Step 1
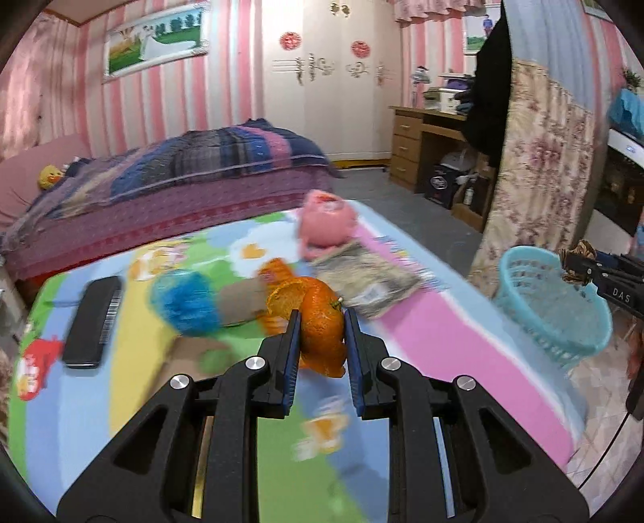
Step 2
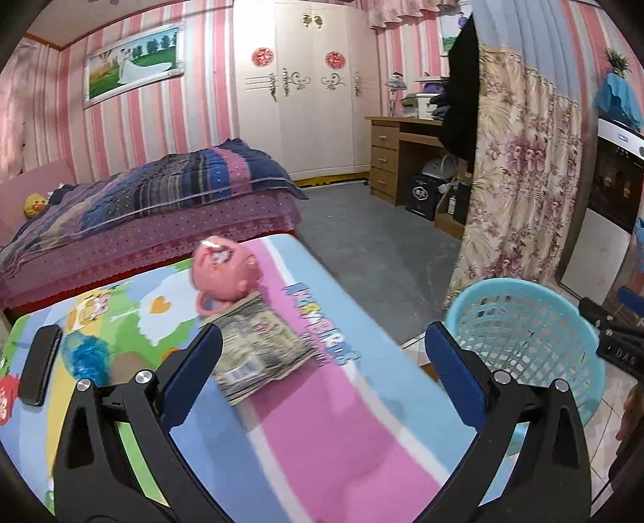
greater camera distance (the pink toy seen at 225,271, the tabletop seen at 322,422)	the pink toy
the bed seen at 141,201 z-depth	81.8 cm
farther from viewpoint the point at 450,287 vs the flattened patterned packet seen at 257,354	the point at 450,287
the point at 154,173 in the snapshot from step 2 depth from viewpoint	110.5 cm
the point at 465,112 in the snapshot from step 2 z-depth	98.6 cm
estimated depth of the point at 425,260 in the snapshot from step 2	127.2 cm
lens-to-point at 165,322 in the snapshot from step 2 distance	26.8 cm
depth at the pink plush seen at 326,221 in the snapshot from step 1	32.9 cm
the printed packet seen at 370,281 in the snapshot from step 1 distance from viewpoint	28.1 cm
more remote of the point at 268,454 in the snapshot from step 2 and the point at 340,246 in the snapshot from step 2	the point at 340,246 in the snapshot from step 2
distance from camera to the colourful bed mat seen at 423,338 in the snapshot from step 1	23.1 cm
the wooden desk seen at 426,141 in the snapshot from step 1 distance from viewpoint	174.7 cm
